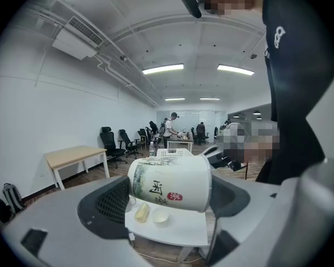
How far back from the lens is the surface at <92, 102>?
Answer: The depth is 1.85 m.
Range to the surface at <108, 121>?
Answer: It's 2.51 m away.
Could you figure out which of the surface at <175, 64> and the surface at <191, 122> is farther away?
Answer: The surface at <191, 122>, by depth.
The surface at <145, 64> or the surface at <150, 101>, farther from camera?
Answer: The surface at <150, 101> is the farther one.
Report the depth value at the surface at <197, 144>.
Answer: Looks like 5.41 m.
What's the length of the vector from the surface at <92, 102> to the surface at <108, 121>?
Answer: ~0.83 m
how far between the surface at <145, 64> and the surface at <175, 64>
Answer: Estimated: 1.66 m.
